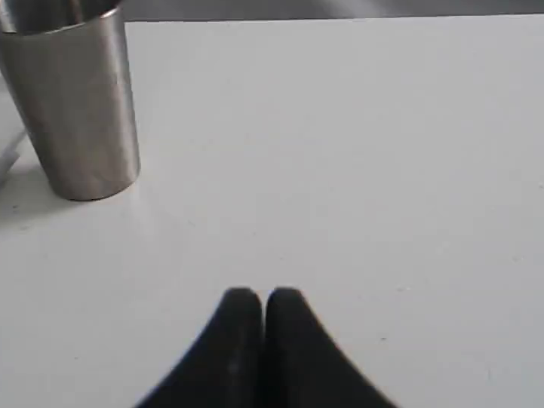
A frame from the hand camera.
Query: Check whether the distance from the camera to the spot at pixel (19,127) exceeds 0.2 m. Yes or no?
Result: Yes.
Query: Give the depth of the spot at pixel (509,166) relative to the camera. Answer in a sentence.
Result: From the viewpoint of this photo, the spot at pixel (509,166) is 0.452 m away.
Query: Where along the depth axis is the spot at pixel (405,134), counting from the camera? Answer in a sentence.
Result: In this image, the depth of the spot at pixel (405,134) is roughly 0.493 m.
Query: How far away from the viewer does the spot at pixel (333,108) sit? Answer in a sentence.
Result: The image puts the spot at pixel (333,108) at a depth of 0.531 m.
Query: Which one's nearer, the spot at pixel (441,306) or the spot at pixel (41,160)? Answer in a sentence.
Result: Of the spot at pixel (441,306) and the spot at pixel (41,160), the shallower in depth is the spot at pixel (441,306).
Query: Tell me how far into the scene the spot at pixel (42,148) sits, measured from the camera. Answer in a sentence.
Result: The distance between the lens and the spot at pixel (42,148) is 0.419 m.
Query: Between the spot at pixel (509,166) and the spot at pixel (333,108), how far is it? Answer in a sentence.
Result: Taking depth into account, the spot at pixel (333,108) and the spot at pixel (509,166) are 0.143 m apart.
